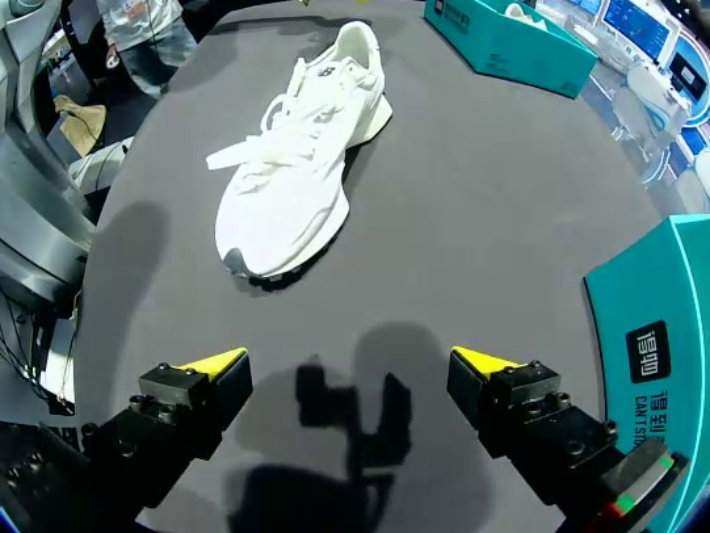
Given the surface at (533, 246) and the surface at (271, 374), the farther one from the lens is the surface at (533, 246).
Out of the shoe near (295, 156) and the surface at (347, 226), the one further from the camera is the surface at (347, 226).
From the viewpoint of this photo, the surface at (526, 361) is 0.213 m away.
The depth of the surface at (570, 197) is 0.289 m.
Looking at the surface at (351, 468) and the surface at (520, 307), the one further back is the surface at (520, 307).
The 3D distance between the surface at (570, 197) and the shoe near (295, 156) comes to 0.352 m.
